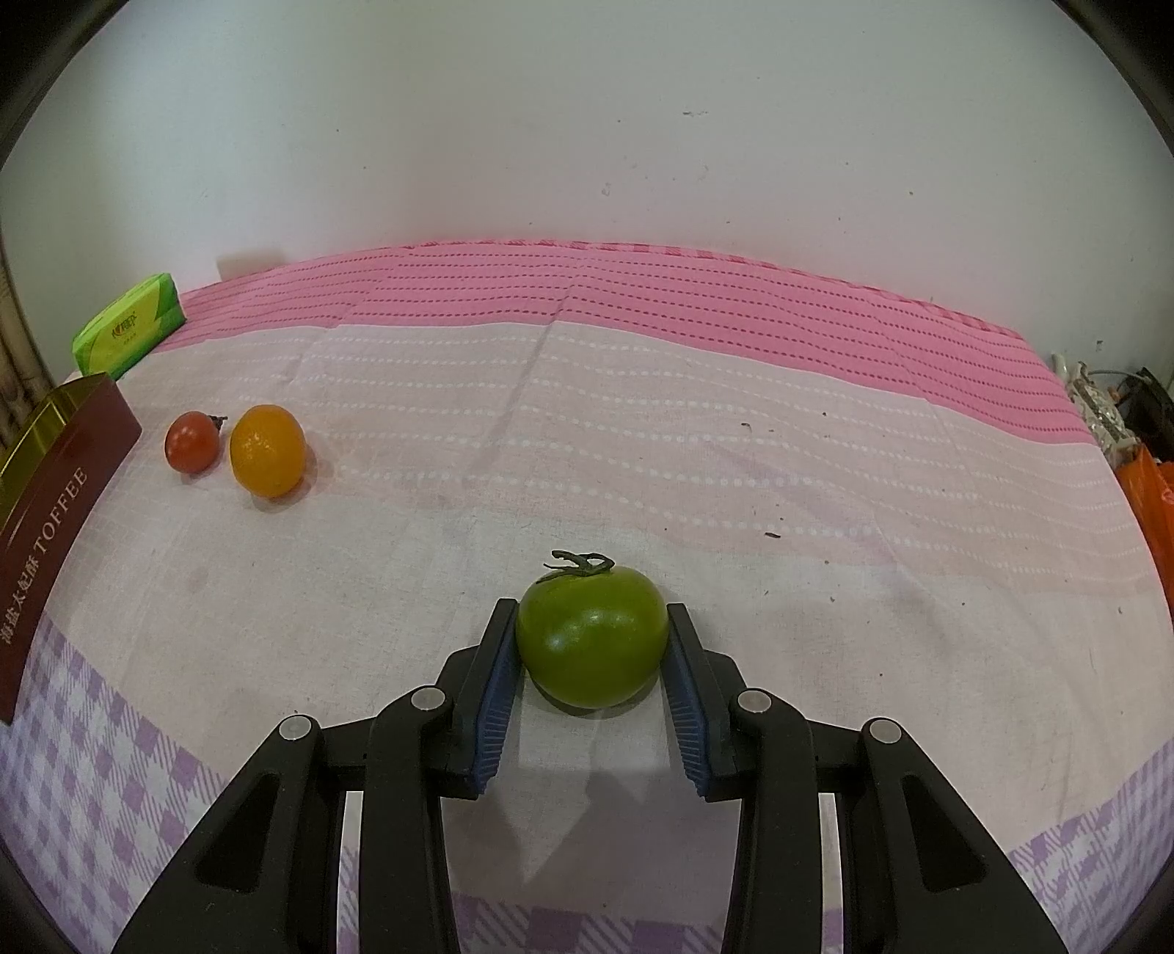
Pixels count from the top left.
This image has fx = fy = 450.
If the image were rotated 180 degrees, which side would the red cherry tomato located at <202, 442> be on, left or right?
right
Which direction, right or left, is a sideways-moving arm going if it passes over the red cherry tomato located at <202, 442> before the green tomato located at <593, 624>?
right
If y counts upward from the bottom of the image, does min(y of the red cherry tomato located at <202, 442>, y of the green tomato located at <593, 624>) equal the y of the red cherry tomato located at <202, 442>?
no
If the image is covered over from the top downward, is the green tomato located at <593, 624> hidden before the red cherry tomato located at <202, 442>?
no
